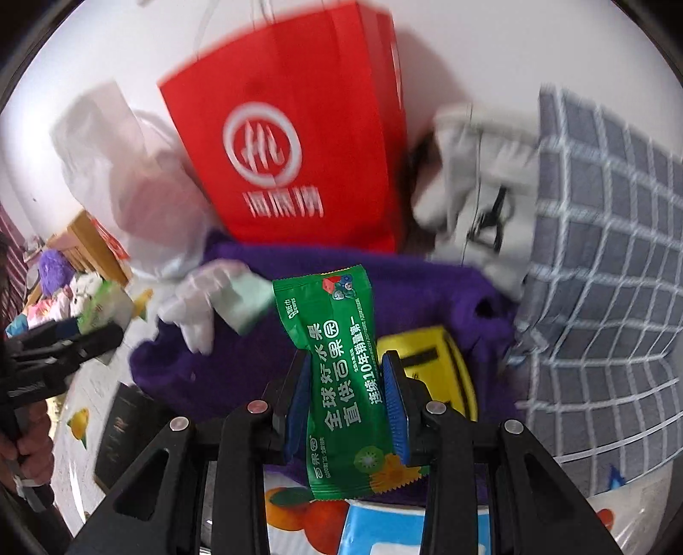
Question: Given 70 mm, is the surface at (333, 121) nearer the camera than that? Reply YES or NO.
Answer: NO.

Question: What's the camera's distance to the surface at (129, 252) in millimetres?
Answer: Roughly 272 mm.

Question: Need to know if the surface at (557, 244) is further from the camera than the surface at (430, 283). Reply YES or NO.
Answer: NO.

